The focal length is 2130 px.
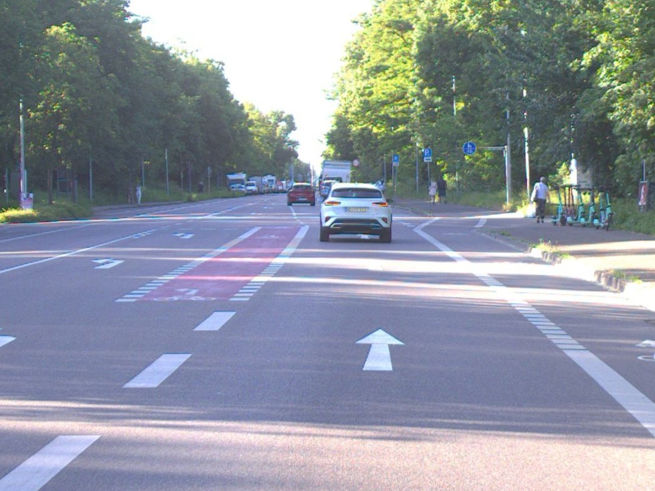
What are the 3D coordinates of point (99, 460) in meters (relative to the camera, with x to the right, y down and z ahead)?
(-1.25, 1.16, 11.68)

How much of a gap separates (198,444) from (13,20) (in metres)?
55.4

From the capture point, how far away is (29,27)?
68378mm

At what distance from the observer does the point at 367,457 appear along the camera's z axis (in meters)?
11.8

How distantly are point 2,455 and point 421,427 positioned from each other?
281 cm

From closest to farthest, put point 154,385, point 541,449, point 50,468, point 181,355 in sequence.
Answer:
point 50,468 < point 541,449 < point 154,385 < point 181,355

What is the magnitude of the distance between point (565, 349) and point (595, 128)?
4815cm

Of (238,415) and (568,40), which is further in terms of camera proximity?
(568,40)

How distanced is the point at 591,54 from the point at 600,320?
4266 centimetres

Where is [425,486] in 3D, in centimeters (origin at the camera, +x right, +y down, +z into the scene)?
(50, 121, 1076)

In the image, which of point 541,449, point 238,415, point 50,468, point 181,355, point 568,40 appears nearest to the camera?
point 50,468

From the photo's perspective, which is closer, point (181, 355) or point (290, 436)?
point (290, 436)

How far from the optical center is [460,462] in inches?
459

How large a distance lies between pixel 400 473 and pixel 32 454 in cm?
219

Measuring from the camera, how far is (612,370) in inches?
702

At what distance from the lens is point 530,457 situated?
12.0 m

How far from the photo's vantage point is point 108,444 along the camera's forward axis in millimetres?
12382

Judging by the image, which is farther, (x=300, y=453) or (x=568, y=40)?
(x=568, y=40)

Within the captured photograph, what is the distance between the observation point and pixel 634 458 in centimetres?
1201

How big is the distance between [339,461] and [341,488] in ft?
3.48

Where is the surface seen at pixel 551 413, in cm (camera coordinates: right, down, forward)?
(151, 112, 1435)

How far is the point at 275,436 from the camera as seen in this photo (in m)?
12.8

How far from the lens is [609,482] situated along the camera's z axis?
11.0 meters
